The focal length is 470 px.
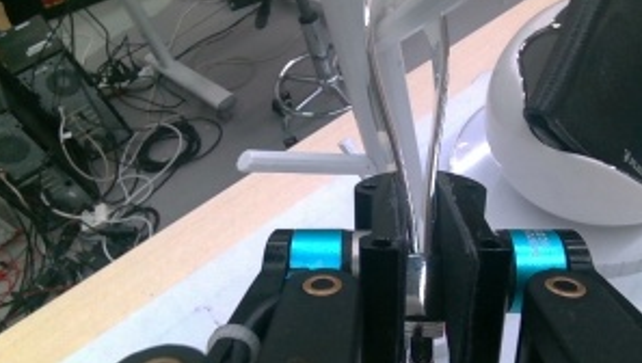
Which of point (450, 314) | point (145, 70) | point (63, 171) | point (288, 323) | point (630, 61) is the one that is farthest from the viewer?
point (145, 70)

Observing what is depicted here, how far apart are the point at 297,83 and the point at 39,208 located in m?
0.798

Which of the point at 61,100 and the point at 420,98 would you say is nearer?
the point at 420,98

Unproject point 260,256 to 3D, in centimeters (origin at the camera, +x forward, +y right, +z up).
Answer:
(33.3, -4.2, -5.3)

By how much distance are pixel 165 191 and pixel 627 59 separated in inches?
52.64

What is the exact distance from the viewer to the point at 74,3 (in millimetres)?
2375

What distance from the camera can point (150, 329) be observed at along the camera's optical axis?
0.319 meters

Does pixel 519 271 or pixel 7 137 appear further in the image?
pixel 7 137

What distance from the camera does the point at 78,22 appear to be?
2.224m

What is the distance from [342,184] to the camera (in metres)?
0.356

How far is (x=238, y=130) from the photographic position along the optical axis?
1.503 m

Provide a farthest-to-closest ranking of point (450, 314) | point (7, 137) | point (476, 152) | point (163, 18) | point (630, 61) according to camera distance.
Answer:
point (163, 18)
point (7, 137)
point (476, 152)
point (630, 61)
point (450, 314)

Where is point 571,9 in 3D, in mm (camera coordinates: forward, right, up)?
(202, 112, 77)

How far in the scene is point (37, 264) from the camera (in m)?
1.330

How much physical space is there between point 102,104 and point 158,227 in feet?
1.582

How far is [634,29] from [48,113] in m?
1.550

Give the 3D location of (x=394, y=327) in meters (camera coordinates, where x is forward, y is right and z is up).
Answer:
(0.082, 0.013, -0.026)

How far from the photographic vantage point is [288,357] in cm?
5.9

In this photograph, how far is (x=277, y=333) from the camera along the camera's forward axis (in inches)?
2.49

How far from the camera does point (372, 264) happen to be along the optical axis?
0.081 m

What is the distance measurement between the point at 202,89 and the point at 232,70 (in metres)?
0.185

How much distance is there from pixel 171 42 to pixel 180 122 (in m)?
0.566
